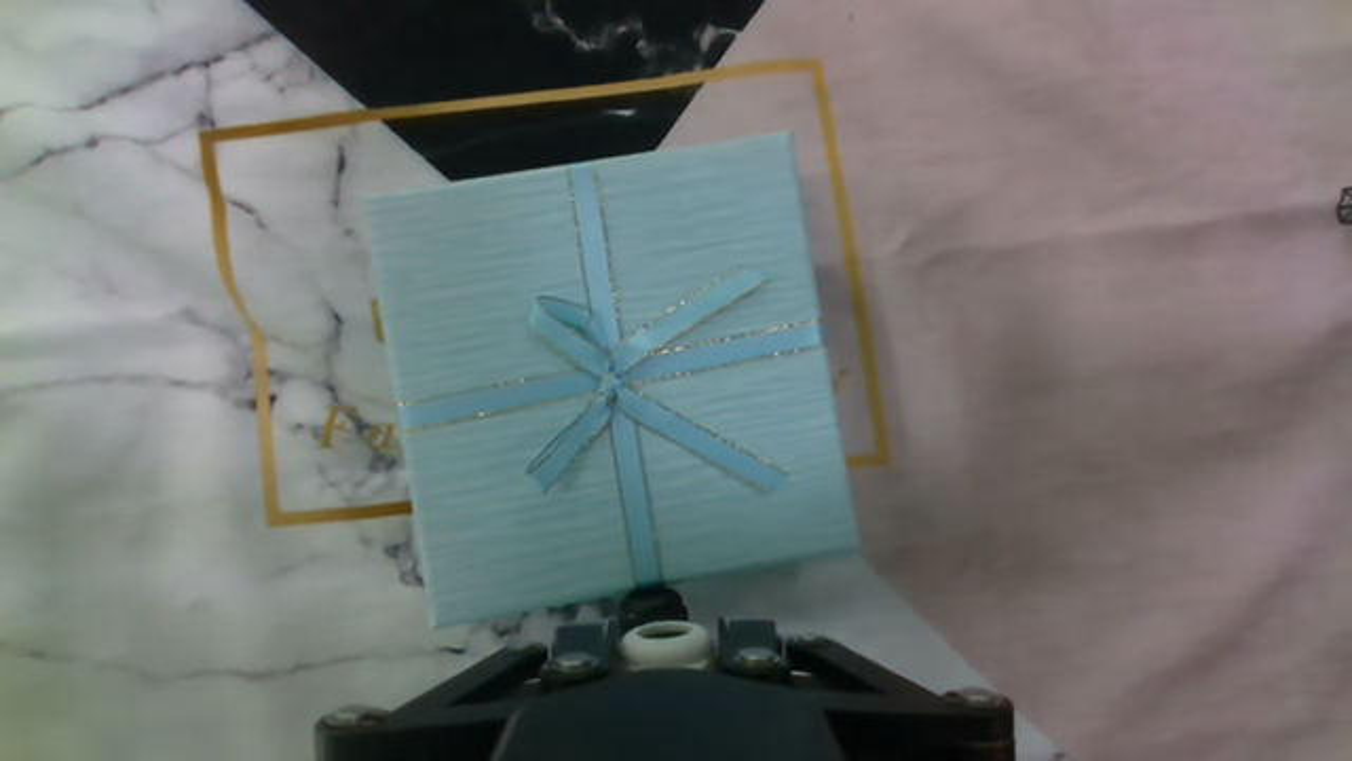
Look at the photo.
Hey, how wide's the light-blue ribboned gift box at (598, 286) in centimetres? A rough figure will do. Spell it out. Fifteen centimetres.
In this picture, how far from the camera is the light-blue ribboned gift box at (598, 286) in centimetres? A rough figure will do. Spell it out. Thirty-four centimetres.
